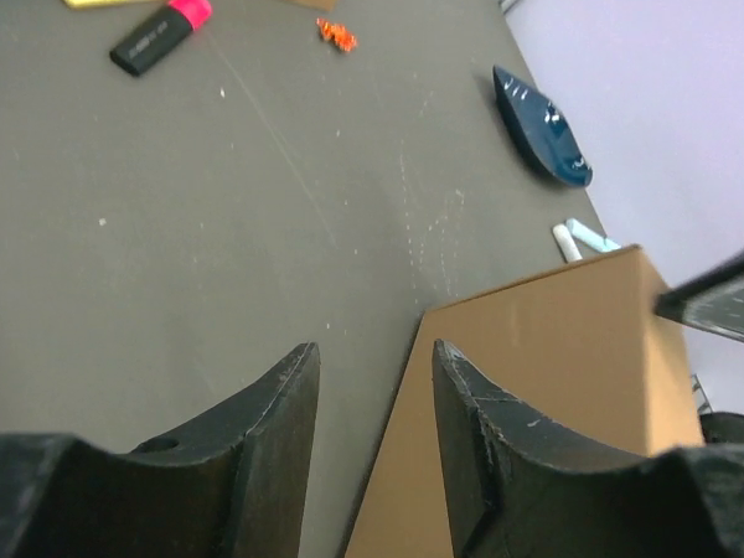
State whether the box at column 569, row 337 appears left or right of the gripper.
right
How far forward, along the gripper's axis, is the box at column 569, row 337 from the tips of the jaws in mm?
87
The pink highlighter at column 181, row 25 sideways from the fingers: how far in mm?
left 153
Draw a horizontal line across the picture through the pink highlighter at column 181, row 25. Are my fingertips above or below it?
below
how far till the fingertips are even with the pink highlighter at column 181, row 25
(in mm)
320
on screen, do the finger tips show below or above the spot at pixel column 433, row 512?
above
